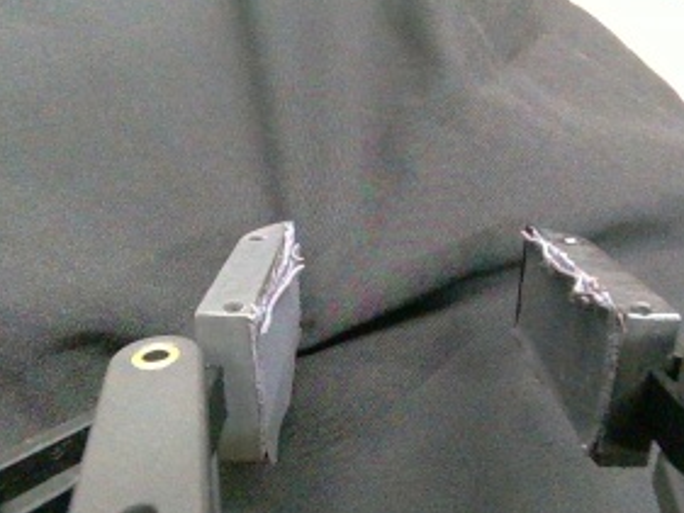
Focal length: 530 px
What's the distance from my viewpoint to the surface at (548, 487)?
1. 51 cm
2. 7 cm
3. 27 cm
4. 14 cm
4
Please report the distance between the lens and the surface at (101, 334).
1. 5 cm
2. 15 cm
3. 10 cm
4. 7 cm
2
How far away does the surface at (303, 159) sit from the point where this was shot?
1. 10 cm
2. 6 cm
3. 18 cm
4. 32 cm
3
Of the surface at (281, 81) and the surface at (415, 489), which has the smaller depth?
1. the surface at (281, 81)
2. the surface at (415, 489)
2
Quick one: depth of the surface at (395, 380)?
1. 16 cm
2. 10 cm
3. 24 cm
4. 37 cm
1
